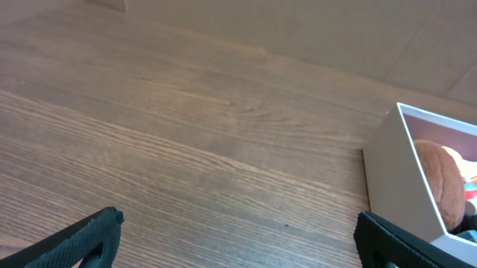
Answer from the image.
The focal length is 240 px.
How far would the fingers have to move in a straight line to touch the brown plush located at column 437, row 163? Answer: 26.2 cm.
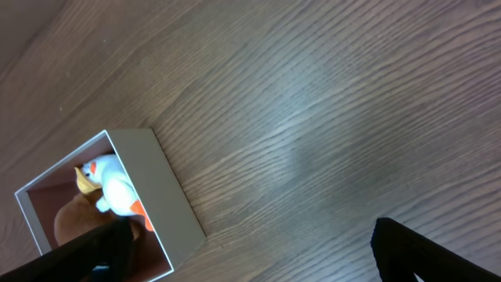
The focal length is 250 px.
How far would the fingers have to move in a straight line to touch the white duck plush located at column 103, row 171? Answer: 33.6 cm.
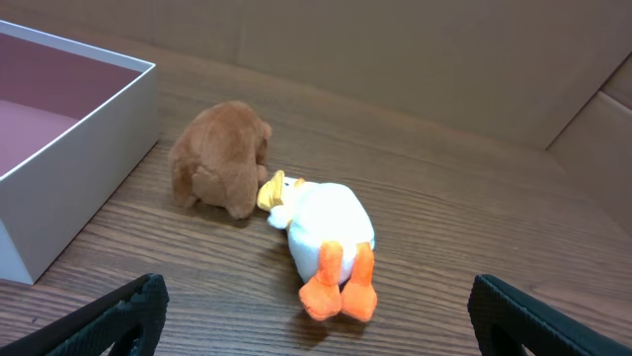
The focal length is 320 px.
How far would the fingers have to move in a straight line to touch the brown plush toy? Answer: 20.9 cm.
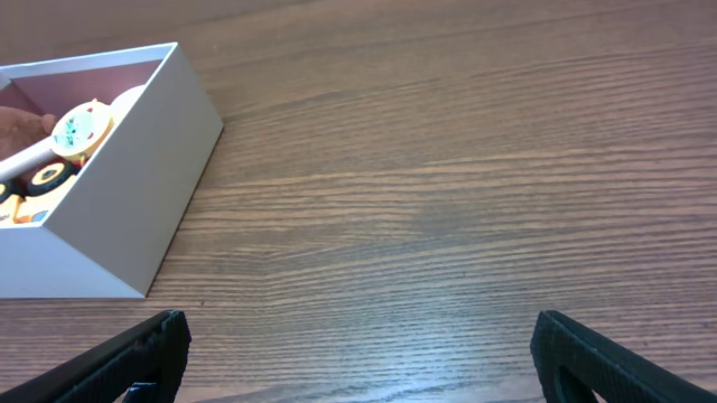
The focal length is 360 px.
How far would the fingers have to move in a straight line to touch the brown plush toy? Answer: 36.6 cm.
